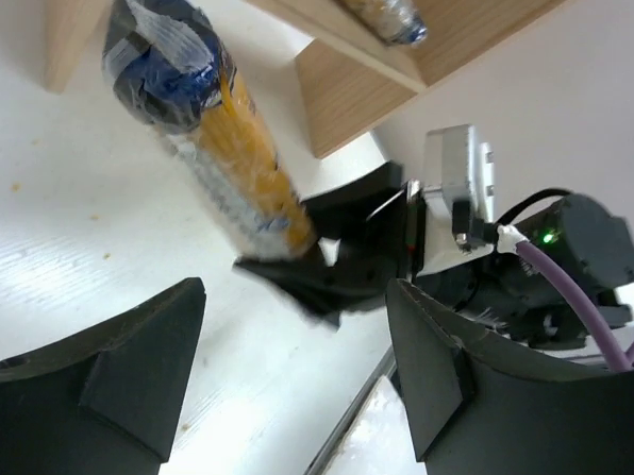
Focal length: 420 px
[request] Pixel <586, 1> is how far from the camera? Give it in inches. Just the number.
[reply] 24.2
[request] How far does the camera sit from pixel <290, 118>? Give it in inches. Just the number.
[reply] 26.3
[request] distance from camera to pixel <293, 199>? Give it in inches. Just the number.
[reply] 10.0
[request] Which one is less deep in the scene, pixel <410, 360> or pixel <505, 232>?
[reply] pixel <410, 360>
